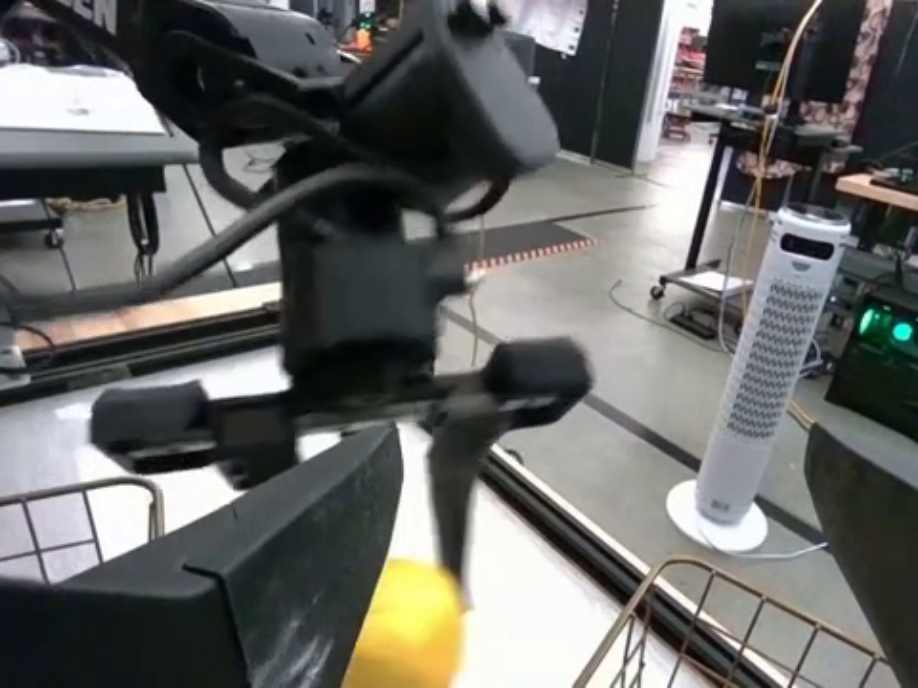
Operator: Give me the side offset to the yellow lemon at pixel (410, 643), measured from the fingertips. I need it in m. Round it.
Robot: left: 0.06
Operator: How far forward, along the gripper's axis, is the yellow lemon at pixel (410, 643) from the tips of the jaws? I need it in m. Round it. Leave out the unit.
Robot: 0.07
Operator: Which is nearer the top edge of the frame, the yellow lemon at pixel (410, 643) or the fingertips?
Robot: the fingertips
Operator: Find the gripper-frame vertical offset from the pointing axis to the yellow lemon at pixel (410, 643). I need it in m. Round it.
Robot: down: 0.12
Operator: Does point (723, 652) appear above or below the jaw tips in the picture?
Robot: below
